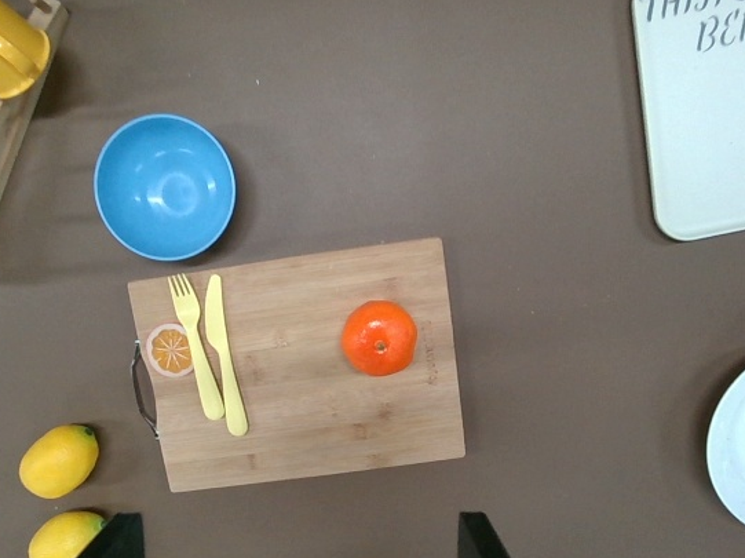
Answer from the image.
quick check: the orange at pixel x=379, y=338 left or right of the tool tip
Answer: Confirmed: right.
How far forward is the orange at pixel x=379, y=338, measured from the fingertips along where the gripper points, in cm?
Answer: The orange at pixel x=379, y=338: 33.7 cm.
